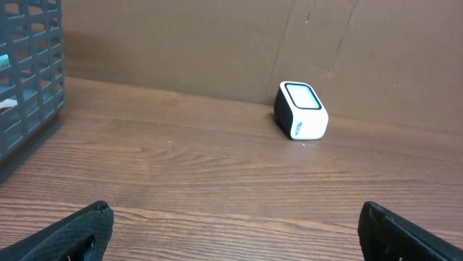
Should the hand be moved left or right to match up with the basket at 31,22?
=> left
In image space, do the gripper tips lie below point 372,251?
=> no
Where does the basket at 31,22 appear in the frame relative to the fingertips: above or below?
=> above
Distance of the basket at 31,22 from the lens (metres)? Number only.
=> 0.27
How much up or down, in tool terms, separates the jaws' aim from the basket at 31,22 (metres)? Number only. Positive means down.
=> -0.07
